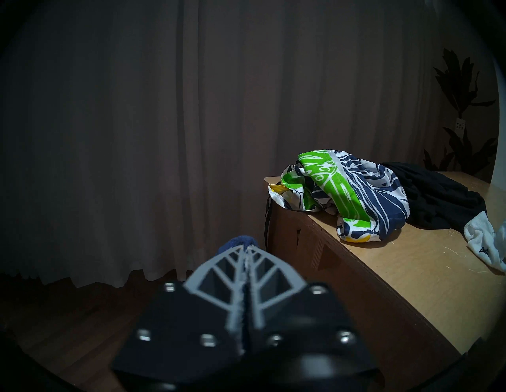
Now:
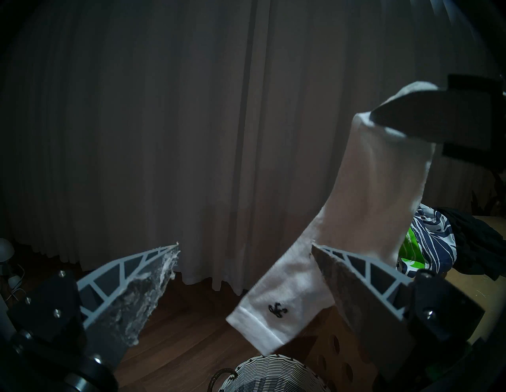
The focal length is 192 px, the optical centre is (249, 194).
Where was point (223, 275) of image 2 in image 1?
[187, 264]
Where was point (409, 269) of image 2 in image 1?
[352, 229]
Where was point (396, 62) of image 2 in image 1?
[337, 27]
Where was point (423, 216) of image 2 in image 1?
[364, 171]
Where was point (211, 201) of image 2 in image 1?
[158, 189]
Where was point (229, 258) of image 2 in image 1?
[189, 246]
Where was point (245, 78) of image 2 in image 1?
[178, 51]
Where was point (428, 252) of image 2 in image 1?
[372, 208]
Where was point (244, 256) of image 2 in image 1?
[204, 241]
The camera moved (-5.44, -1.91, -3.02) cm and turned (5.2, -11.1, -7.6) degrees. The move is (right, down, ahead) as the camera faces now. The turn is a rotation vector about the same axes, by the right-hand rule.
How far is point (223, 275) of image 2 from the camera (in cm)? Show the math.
In image 1: (187, 264)
Lens distortion: small
Corrected for the turn = (187, 264) rotated by (-5.2, 11.1, 7.6) degrees = (215, 274)
Parallax in x = 215 - 223 = -8 px, too small to triangulate
Estimated depth ≈ 116.7 cm
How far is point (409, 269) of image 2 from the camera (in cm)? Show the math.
In image 1: (352, 229)
Lens distortion: too large to triangulate
Estimated depth ≈ 21.2 cm
